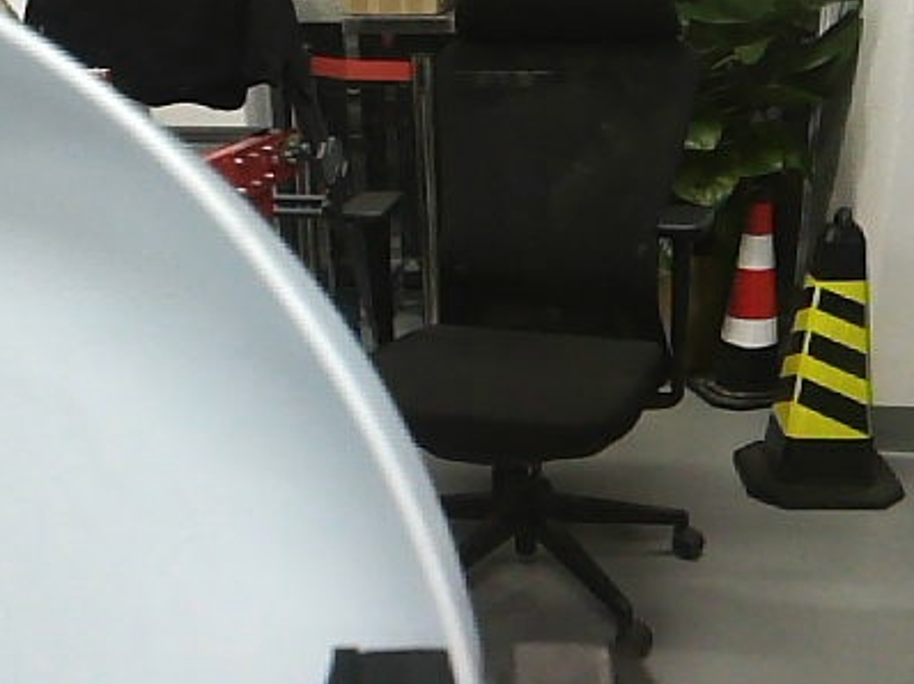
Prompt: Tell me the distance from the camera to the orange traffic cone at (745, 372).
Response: about 3001 millimetres

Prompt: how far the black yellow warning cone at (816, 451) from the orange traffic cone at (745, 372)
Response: about 560 millimetres

